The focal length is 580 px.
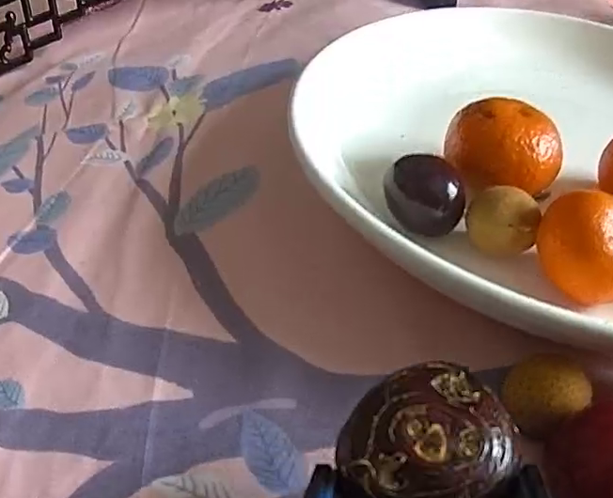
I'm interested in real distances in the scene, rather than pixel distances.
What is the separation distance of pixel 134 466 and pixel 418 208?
0.121 m

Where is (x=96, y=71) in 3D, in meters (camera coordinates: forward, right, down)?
(0.350, -0.140, -0.117)

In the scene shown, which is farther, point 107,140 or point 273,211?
point 107,140

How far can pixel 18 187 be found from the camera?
0.897 feet

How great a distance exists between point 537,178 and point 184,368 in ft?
0.459

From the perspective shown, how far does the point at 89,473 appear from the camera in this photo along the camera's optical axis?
15.7 cm

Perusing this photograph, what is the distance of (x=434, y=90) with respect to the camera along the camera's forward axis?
28.4 cm

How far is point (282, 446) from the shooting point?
15.9cm

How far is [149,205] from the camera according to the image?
0.245 metres

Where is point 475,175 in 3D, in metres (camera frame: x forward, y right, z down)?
(0.202, 0.060, -0.028)

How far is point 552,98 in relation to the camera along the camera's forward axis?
0.288 m

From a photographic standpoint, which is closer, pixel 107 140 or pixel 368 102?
pixel 368 102

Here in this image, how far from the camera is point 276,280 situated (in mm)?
206

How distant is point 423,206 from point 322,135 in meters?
0.057

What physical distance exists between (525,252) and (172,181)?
15.4cm

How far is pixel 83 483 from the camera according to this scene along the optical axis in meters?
0.155

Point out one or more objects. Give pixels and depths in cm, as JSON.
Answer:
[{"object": "dark brown patterned fruit", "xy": [427, 455], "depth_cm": 10.4}, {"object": "small brown fruit", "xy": [547, 394], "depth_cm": 14.3}, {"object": "white oval plate", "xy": [387, 74], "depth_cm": 28.0}]

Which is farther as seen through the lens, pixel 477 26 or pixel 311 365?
pixel 477 26
